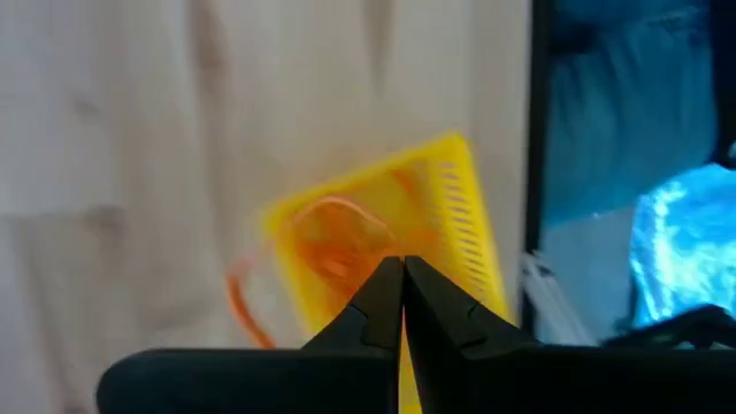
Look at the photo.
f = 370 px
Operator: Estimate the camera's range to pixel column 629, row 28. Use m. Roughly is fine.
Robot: The camera is 0.44 metres from pixel column 629, row 28.
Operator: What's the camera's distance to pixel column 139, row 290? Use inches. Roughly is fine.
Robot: Maybe 8 inches.
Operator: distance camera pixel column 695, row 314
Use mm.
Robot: It's roughly 414 millimetres from the lens.
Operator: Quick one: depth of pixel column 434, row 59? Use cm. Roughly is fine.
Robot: Roughly 24 centimetres.
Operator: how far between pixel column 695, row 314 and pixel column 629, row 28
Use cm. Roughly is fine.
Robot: Best guess: 34 centimetres.
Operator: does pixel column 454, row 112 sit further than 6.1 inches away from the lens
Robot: yes
